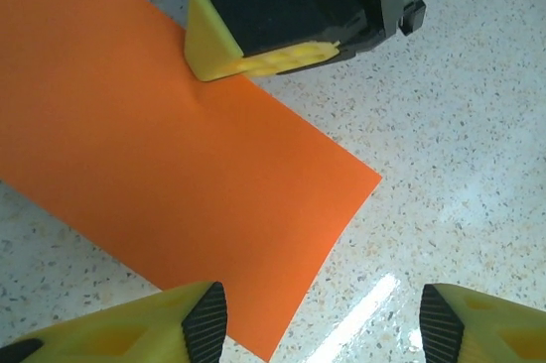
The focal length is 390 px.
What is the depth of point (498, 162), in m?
0.29
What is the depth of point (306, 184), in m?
0.18
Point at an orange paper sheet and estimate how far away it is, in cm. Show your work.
Position in the image: (197, 181)
Endpoints: (76, 228), (191, 77)
Size in the image = sqrt((191 - 76)^2 + (228 - 77)^2) = 190 px
Physical size: about 8.2 cm
Distance = focal length * physical size / size in the image = 390 * 8.2 / 190 = 16.8 cm
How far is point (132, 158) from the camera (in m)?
0.17
